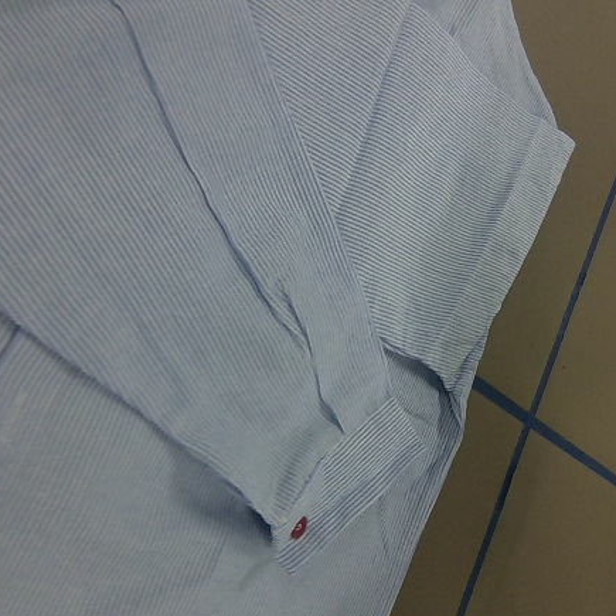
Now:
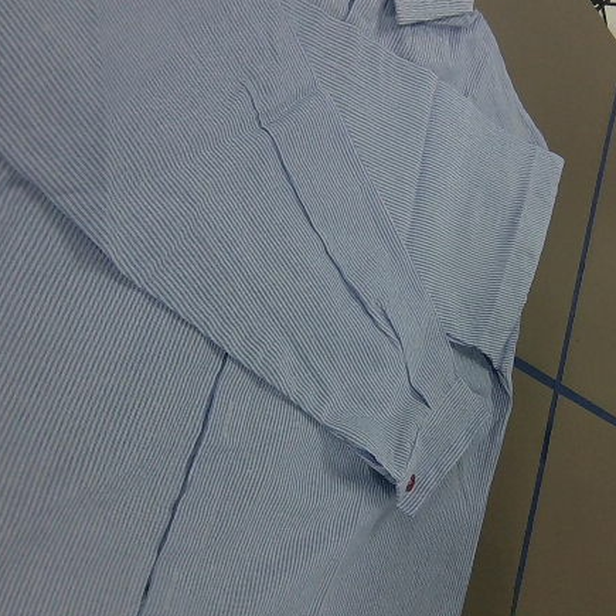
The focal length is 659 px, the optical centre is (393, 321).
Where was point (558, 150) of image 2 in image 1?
[570, 131]
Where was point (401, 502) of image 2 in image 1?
[281, 552]
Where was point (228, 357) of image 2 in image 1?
[20, 330]
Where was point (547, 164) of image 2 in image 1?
[551, 145]
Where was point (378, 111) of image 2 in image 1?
[317, 25]
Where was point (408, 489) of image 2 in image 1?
[294, 536]
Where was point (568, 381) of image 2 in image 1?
[544, 415]
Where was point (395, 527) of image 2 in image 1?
[274, 583]
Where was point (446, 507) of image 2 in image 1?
[353, 560]
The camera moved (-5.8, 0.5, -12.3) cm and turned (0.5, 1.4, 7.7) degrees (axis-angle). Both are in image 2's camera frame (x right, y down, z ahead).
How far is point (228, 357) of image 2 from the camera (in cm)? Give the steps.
In image 1: (20, 330)
Lens distortion: small
With the camera's turn undone = (20, 330) rotated by (-0.5, -1.4, -7.7) degrees = (3, 388)
Parallax in x = 3 − 228 = -225 px
Pixels from centre = 3 − 393 = -390 px
Depth = (focal length × move right − pixels from centre × move ahead) ÷ parallax = (659 × (-5.8) − (-390) × (-12.3)) ÷ (-225) = (-3822.2 − 4797) ÷ (-225) = -8619.2 ÷ (-225) = 38.3 cm
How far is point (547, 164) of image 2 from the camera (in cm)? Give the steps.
In image 1: (551, 145)
Lens distortion: small
With the camera's turn undone = (551, 145) rotated by (-0.5, -1.4, -7.7) degrees = (509, 134)
Parallax in x = 509 − 547 = -38 px
Pixels from centre = 509 − 393 = 116 px
Depth = (focal length × move right − pixels from centre × move ahead) ÷ parallax = (659 × (-5.8) − 116 × (-12.3)) ÷ (-38) = (-3822.2 − (-1426.8)) ÷ (-38) = -2395.4 ÷ (-38) = 63.0 cm
